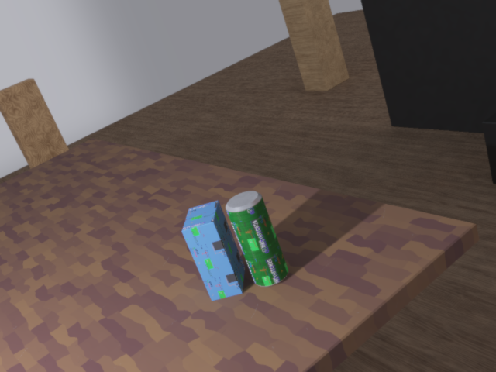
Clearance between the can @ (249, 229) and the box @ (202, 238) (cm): 2 cm
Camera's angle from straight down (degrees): 68 degrees
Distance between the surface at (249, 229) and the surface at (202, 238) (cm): 7 cm
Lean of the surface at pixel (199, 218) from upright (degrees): 90 degrees
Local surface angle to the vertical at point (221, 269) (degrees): 0 degrees
